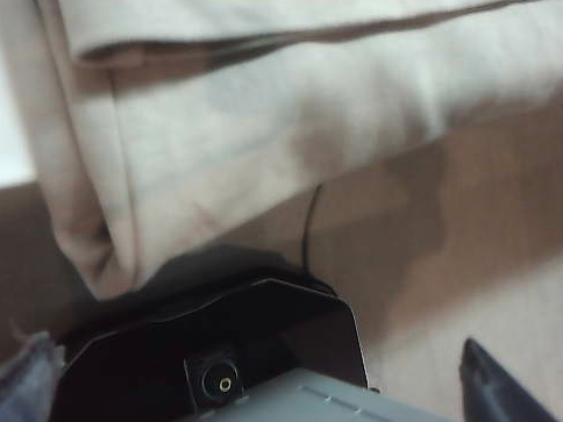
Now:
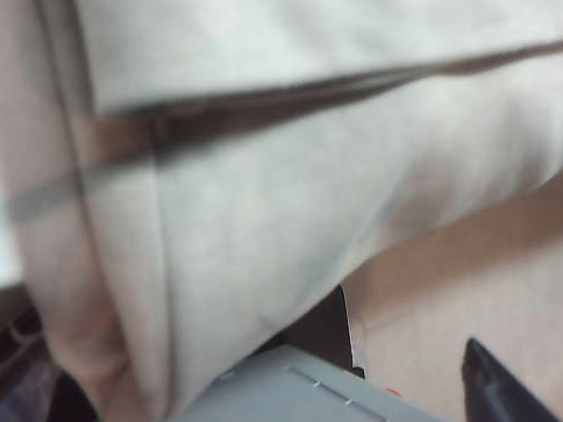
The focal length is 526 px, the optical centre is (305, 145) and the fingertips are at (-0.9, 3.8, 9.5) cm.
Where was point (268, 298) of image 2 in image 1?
[199, 190]
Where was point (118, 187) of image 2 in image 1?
[89, 109]
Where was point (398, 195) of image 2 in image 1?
[299, 132]
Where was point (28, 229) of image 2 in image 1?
[38, 141]
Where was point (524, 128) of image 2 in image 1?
[394, 83]
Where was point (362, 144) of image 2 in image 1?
[259, 88]
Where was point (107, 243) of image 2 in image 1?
[85, 144]
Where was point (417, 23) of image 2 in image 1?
[282, 5]
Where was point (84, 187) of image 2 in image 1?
[70, 112]
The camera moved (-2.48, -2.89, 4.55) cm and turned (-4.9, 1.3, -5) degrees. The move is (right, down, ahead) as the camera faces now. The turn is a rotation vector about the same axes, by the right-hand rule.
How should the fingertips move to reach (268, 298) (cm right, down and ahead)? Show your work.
Match in image 1: (199, 190)
Lens distortion: small
Corrected for the turn = (199, 190) rotated by (4.9, -1.3, 5) degrees = (185, 135)
Disparity in y = 135 - 298 = -163 px
Pixels from centre = 135 - 145 = -10 px
Depth = (focal length × move down - pixels from centre × move ahead) / disparity = (526 × (-2.89) - (-10) × 4.55) / (-163) = (-1520.14 - (-45.5)) / (-163) = -1474.64 / (-163) = 9.0 cm
Right of the camera = (x - centre x) × depth / focal length = (268 - 305) × 9.0 / 526 = -0.6 cm
Down from the camera = (y - centre y) × depth / focal length = (298 - 145) × 9.0 / 526 = 2.6 cm
From the fingertips = (right, down, depth) - fingertips = (-0.6, 2.6, 9.0) - (-0.9, 3.8, 9.5) = (0.3, -1.2, -0.5) cm
Would the fingertips close on that exact spot? maybe
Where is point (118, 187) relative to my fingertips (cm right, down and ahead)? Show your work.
Match in image 1: (89, 109)
Lens distortion: small
Corrected for the turn = (89, 109) rotated by (4.9, -1.3, 5) degrees = (78, 43)
Disparity in y = 43 - 187 = -144 px
Pixels from centre = 43 - 145 = -102 px
Depth = (focal length × move down - pixels from centre × move ahead) / disparity = (526 × (-2.89) - (-102) × 4.55) / (-144) = (-1520.14 - (-464.1)) / (-144) = -1056.04 / (-144) = 7.3 cm
Right of the camera = (x - centre x) × depth / focal length = (118 - 305) × 7.3 / 526 = -2.6 cm
Down from the camera = (y - centre y) × depth / focal length = (187 - 145) × 7.3 / 526 = 0.6 cm
From the fingertips = (right, down, depth) - fingertips = (-2.6, 0.6, 7.3) - (-0.9, 3.8, 9.5) = (-1.7, -3.2, -2.2) cm
Would the fingertips close on that exact spot? no
